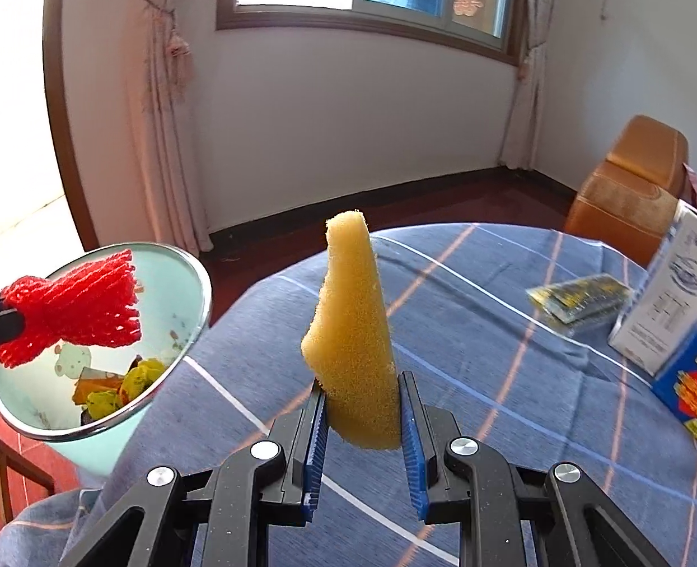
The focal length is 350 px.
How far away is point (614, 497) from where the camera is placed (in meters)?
0.126

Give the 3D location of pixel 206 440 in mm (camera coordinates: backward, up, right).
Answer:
(-147, -76, -70)

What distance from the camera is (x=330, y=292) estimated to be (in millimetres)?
115

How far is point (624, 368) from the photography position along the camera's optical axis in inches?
7.94

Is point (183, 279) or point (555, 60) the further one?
point (555, 60)

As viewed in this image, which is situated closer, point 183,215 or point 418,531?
point 418,531

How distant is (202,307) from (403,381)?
18.3 cm

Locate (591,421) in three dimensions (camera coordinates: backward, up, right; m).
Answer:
(-0.169, -0.087, 0.156)

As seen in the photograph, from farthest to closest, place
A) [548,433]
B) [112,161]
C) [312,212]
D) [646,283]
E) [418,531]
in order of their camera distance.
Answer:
[312,212]
[112,161]
[646,283]
[548,433]
[418,531]

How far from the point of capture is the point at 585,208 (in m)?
0.821

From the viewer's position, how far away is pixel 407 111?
1500mm

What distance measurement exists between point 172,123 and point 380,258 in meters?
0.883

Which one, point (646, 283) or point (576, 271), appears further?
point (576, 271)

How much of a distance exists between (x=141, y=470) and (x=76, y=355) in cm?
27.1

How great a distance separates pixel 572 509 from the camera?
0.046 metres

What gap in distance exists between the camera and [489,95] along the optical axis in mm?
1770

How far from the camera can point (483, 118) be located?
186.5 centimetres

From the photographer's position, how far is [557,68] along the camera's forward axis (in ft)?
5.606

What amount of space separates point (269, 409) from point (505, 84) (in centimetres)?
235.0

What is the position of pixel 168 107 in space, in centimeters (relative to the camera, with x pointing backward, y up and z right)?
(-78.6, 49.8, -50.7)

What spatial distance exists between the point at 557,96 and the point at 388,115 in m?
1.406

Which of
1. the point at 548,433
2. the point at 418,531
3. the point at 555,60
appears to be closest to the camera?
the point at 418,531

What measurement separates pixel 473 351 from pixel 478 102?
2.031 metres
